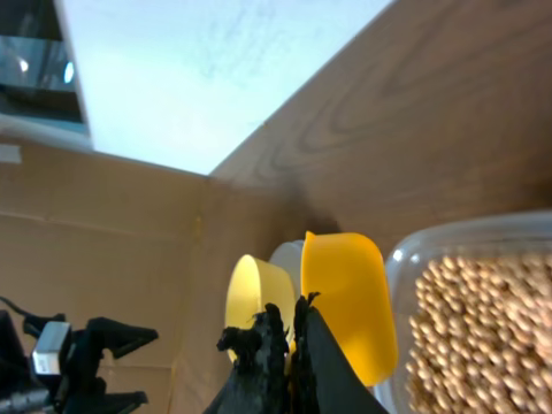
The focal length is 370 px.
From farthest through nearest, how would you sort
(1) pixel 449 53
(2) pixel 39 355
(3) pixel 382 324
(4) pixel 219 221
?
(4) pixel 219 221
(2) pixel 39 355
(1) pixel 449 53
(3) pixel 382 324

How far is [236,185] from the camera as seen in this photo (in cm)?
87.6

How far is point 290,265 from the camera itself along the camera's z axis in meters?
0.42

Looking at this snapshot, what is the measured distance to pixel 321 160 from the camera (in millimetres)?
495

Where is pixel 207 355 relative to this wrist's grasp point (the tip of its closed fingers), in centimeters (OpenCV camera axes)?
(-15.1, 29.4, 72.8)

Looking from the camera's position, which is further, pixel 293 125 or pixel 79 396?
pixel 293 125

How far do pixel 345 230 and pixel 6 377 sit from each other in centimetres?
42.8

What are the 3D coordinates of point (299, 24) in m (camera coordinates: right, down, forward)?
(0.030, -0.228, 0.464)

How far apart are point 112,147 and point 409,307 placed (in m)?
1.06

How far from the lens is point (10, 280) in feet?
3.29

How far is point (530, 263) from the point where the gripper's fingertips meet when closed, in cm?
14.2

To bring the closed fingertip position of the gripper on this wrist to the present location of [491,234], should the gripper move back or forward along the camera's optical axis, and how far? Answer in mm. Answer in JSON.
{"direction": "forward", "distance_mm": 77}

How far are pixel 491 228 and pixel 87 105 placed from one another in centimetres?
85.3

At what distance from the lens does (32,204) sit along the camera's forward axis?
41.22 inches

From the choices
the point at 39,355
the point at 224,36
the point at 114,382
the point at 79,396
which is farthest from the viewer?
the point at 114,382

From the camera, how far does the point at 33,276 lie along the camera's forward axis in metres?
1.02

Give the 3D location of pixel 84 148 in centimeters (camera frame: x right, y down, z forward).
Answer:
(-57.4, -17.4, 111.6)

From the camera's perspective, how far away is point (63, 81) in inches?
32.47

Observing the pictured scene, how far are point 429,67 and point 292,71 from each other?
277mm

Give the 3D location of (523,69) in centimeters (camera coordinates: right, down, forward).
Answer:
(16.6, -9.2, 24.5)

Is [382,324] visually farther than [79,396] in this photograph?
No

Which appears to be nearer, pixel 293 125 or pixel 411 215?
pixel 411 215

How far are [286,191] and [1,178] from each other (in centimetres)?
89.7

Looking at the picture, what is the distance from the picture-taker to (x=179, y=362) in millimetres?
1078

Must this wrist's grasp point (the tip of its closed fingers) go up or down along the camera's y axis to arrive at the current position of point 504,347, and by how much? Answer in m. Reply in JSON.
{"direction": "down", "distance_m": 0.034}

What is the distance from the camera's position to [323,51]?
51.0 centimetres

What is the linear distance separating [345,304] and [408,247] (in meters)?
0.09
